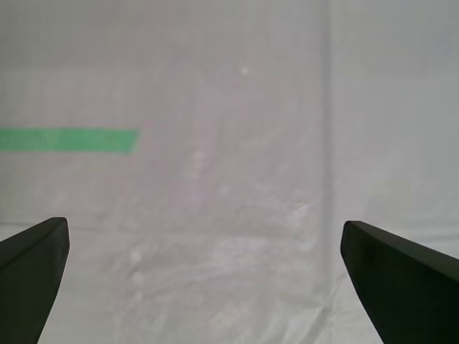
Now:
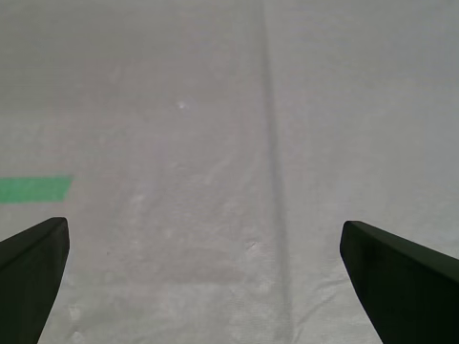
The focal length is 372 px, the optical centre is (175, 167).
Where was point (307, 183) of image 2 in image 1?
[355, 153]
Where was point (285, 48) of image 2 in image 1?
[345, 23]
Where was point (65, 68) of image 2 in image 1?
[136, 28]
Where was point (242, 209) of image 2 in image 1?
[294, 173]
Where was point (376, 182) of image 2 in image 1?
[419, 157]
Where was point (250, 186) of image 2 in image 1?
[302, 152]
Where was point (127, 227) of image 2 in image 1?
[187, 182]
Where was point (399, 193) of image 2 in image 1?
[440, 168]
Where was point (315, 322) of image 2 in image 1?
hidden
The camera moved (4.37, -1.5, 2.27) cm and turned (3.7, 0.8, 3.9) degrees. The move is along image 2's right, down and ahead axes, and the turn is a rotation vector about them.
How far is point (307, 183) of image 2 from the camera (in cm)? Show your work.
Same point in image 1: (355, 153)
Lens distortion: small
With the camera's turn undone = (355, 153) rotated by (-3.7, -0.8, -3.9) degrees = (348, 165)
Disparity in x = 348 - 307 = 41 px
Pixels from centre = 348 - 175 = 173 px
Depth = (focal length * move right - pixels from centre * move ahead) / disparity = (372 * 4.37 - 173 * 2.27) / 41 = (1625.64 - 392.71) / 41 = 1232.93 / 41 = 30.1 cm
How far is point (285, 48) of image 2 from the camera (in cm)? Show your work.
Same point in image 1: (345, 23)
Lens distortion: small
With the camera's turn undone = (345, 23) rotated by (-3.7, -0.8, -3.9) degrees = (326, 40)
Disparity in x = 326 - 285 = 41 px
Pixels from centre = 326 - 175 = 151 px
Depth = (focal length * move right - pixels from centre * move ahead) / disparity = (372 * 4.37 - 151 * 2.27) / 41 = (1625.64 - 342.77) / 41 = 1282.87 / 41 = 31.3 cm
